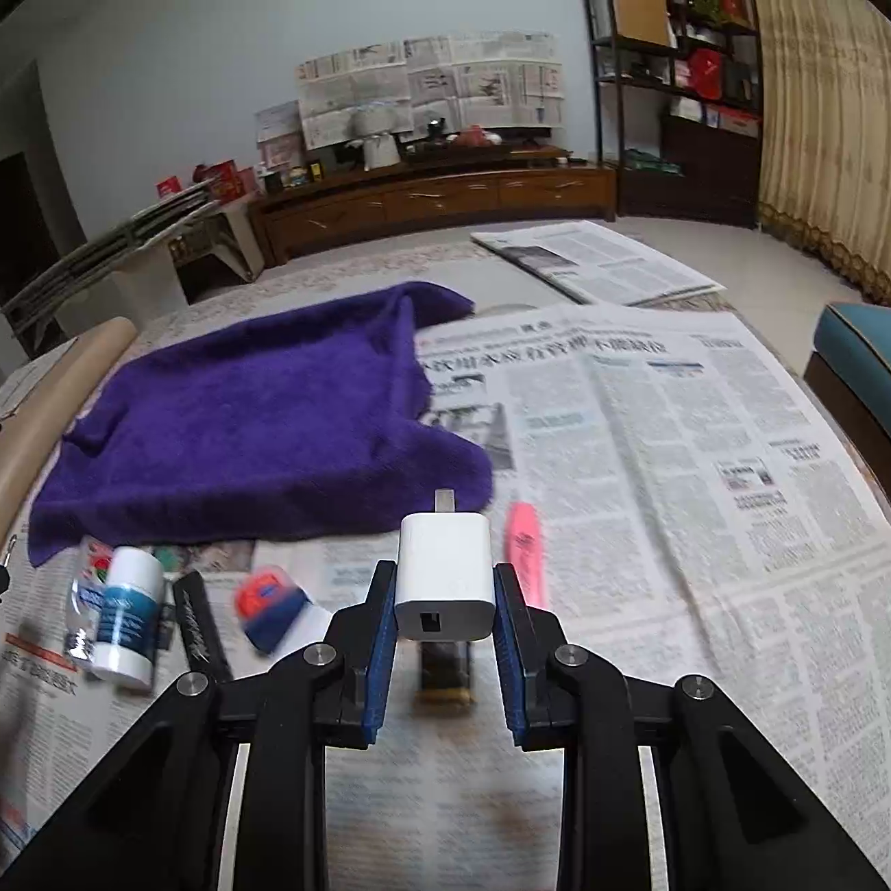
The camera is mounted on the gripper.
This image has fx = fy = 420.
Which horizontal direction in the image must a gripper holding the bottle seen at [122, 657] go to deliver it to the white USB charger, right or left?
right
Someone sharing the camera's viewpoint is told to glance toward the bottle seen at [122, 657]. With 12 o'clock straight ahead, should they glance nearer 3 o'clock or 9 o'clock?
9 o'clock
If the two vertical halves of the frame changed places, would the part of the purple towel seen at [282, 425] be found to the right of the centre line?
yes
